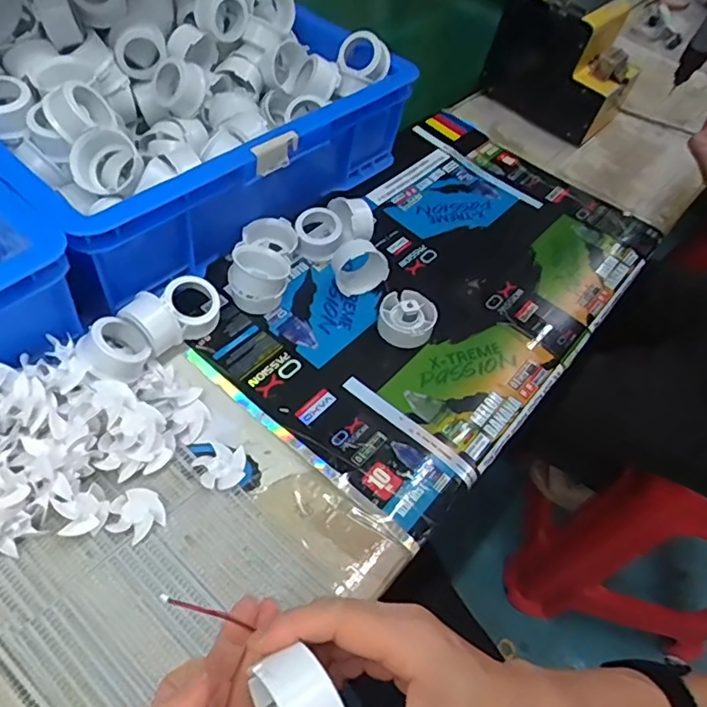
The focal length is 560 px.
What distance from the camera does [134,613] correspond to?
1.208 feet

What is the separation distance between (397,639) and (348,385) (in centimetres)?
27.1

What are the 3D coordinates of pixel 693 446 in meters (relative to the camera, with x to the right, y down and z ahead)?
(0.446, 0.122, 0.733)

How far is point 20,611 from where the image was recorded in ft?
1.17

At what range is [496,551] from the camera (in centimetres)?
112.0

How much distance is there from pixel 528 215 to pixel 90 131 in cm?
49.3

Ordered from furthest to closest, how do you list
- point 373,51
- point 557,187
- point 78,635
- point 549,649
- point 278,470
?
1. point 549,649
2. point 557,187
3. point 373,51
4. point 278,470
5. point 78,635

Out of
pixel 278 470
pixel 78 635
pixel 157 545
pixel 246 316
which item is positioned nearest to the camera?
pixel 78 635

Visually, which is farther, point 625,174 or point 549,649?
point 549,649

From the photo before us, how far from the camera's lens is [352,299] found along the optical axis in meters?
0.56

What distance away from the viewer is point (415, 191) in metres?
0.68

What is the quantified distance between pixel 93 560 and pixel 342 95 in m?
0.50

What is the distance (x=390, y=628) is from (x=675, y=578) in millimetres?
1142

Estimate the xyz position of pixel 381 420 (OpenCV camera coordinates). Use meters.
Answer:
(0.024, 0.057, 0.478)

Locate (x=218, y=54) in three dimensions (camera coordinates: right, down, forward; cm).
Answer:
(-14.7, -32.7, 61.2)

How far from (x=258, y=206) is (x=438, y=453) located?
327 mm

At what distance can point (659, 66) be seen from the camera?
936 mm

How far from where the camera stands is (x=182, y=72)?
54.7 centimetres

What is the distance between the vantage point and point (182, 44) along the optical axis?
57.0 cm

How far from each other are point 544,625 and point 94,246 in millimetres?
1053

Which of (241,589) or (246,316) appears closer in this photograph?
(241,589)

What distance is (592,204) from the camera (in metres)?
0.70

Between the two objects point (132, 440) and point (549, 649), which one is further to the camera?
point (549, 649)
